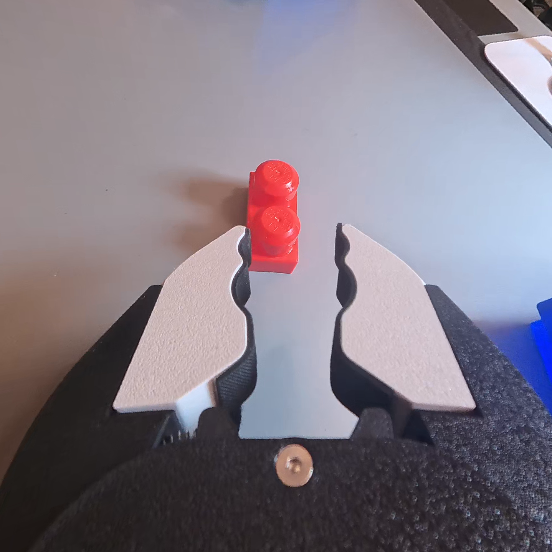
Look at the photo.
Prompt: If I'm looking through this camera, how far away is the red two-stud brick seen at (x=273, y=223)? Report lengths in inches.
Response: 6.5 in

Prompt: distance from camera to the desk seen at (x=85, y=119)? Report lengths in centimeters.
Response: 21.5 cm

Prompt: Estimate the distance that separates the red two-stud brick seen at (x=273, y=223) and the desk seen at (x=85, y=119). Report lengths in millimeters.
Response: 163 mm

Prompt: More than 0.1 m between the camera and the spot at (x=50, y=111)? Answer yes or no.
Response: yes

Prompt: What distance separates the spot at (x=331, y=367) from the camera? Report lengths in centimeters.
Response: 8.1 cm

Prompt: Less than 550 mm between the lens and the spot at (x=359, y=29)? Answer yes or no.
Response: yes

